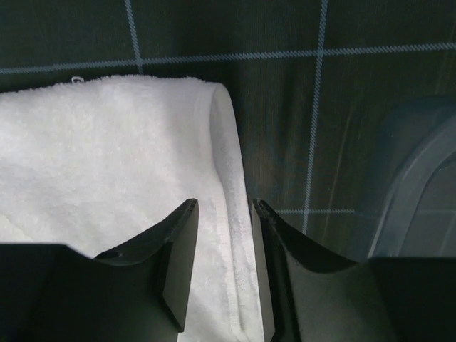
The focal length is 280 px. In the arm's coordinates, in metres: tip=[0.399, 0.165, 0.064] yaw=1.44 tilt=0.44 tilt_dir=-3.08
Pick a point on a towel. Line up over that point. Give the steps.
Towel: pixel (107, 157)
Spot straight below the gripper: (230, 171)
Gap right in the image ≈ -0.081 m
Gap up in the image ≈ 0.010 m
Image right, in the arm's axes = (cos(yaw), sin(yaw)) = (cos(1.44), sin(1.44)) = (0.130, 0.991)
Image up, in the arm's axes = (-sin(yaw), cos(yaw)) = (-0.991, 0.130)
Move = gap right × image right + gap up × image up = -0.081 × (0.130, 0.991) + 0.010 × (-0.991, 0.130) = (-0.020, -0.079) m
Target = tip + move = (0.399, 0.165) + (-0.020, -0.079) = (0.379, 0.086) m
Length of the move = √((-0.020)² + (-0.079)²) = 0.081 m
Lined up before moving (within 0.02 m)? 0.081 ≥ 0.02, so no
